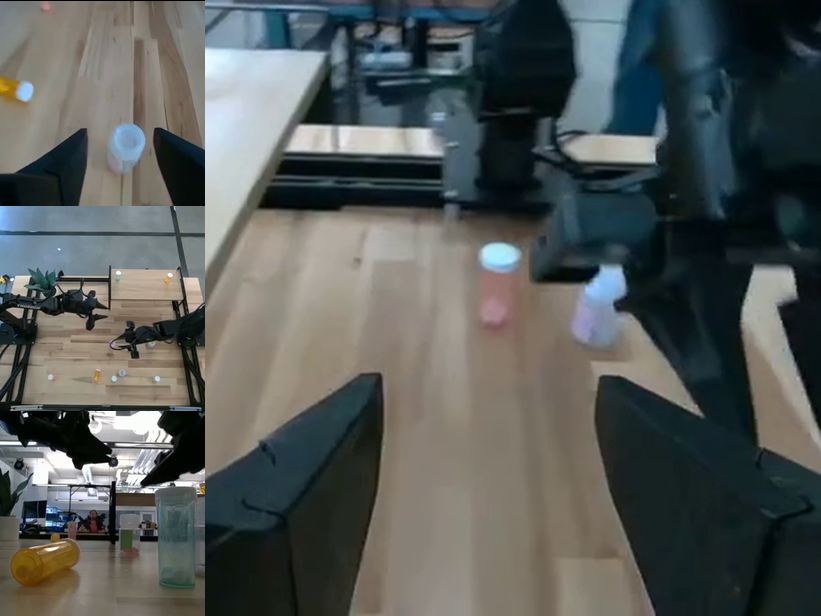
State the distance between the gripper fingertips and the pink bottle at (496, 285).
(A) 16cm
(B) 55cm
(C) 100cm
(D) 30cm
(D) 30cm
